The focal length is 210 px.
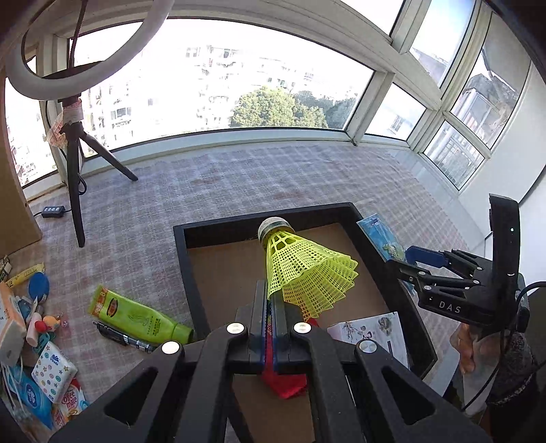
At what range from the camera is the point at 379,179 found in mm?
601

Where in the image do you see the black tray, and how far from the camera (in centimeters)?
[190,272], 22.6 centimeters

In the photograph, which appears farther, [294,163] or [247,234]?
[294,163]

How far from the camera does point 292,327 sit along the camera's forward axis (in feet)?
0.26

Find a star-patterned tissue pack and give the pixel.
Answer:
(50,370)

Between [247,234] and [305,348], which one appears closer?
[305,348]

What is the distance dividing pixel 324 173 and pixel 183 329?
1.533 ft

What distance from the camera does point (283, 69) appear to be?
407mm

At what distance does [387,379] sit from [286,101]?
608 mm

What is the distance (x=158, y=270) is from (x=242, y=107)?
422mm

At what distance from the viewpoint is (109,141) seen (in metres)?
0.33

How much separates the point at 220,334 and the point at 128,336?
21.3 cm

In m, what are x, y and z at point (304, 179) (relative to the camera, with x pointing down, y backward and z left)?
(-0.120, -0.472, -0.082)

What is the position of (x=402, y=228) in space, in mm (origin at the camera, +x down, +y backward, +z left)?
(-6, -472, -351)

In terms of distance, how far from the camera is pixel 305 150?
0.56 metres

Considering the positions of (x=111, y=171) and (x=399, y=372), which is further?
(x=111, y=171)

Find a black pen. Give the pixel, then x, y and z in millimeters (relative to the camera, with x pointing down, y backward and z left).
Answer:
(122, 337), at (131, -185, 180)

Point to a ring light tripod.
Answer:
(75, 176)

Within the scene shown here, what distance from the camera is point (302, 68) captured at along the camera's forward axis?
422 mm

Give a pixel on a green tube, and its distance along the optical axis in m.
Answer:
(137, 318), 0.203 m

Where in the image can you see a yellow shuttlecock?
(303, 269)

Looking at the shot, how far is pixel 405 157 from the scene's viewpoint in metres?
0.89

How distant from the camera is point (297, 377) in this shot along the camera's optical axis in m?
0.18
